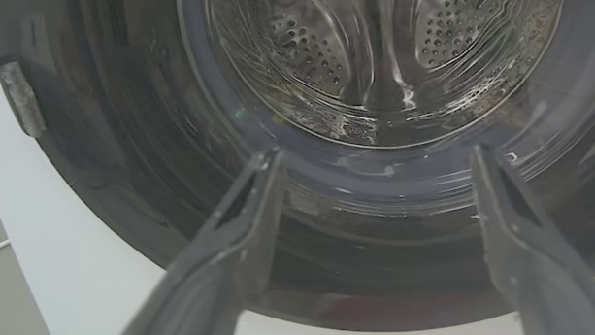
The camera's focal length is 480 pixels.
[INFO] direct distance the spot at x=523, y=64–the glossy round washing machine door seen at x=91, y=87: 313 mm
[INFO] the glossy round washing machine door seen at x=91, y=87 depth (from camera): 315 mm
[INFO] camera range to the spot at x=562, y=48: 340 mm
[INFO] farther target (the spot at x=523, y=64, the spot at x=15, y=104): the spot at x=523, y=64
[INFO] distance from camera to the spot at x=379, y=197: 387 mm
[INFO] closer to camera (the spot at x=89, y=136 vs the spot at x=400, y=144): the spot at x=89, y=136
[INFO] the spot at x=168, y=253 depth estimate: 365 mm
